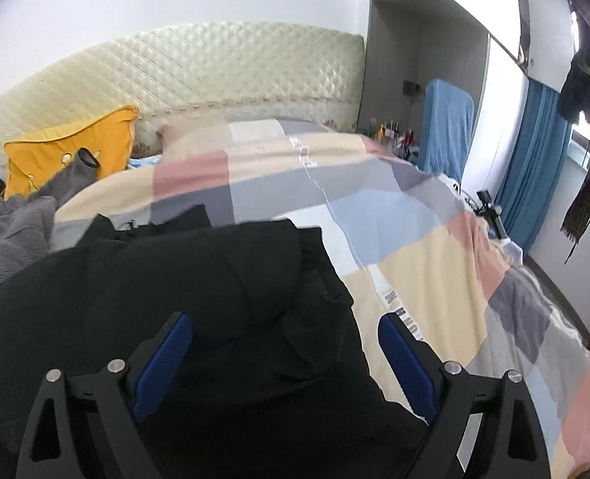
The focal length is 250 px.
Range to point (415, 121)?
Approximately 1168 millimeters
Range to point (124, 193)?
Approximately 462 millimeters
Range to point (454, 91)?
Approximately 711 millimeters
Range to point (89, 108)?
Approximately 595 millimeters
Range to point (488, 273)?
Approximately 373 millimeters
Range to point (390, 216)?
Approximately 494 millimeters
